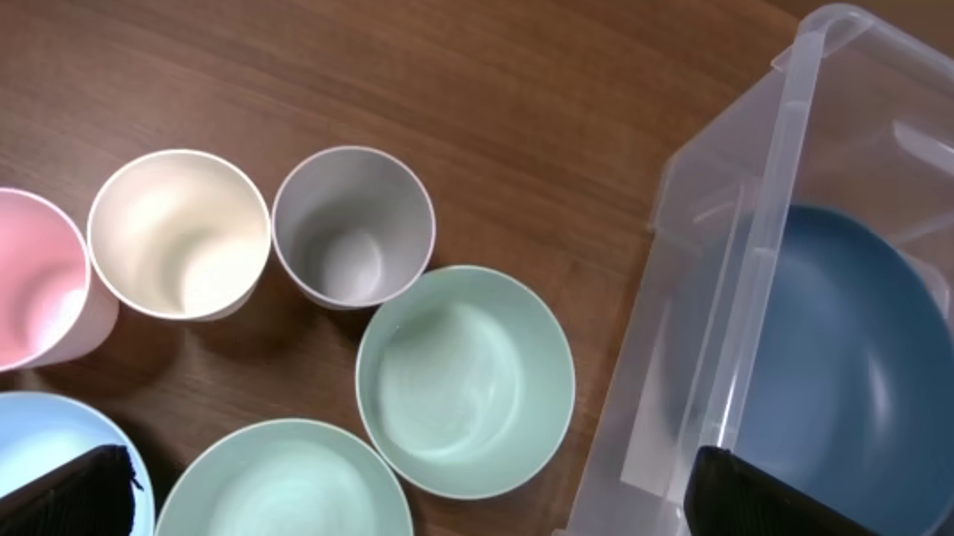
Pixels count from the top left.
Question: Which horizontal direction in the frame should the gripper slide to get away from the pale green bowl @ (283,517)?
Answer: right

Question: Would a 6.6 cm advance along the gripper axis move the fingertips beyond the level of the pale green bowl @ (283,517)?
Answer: nope

